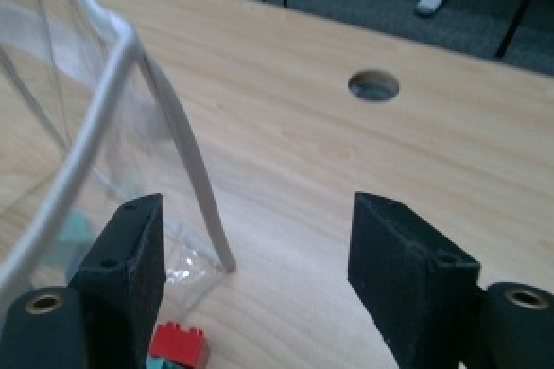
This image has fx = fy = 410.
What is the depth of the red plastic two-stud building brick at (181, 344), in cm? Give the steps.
Physical size ≈ 2.0 cm
Edge pixels: (175, 362), (187, 331)
Apparent size = √((187 − 175)² + (362 − 331)²) = 33 px
Distance from the camera = focal length × physical size / apparent size = 410 × 2.0 / 33 = 24.8 cm
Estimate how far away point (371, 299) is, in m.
0.090
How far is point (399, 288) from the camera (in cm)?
7.8
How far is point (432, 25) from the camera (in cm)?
149.2
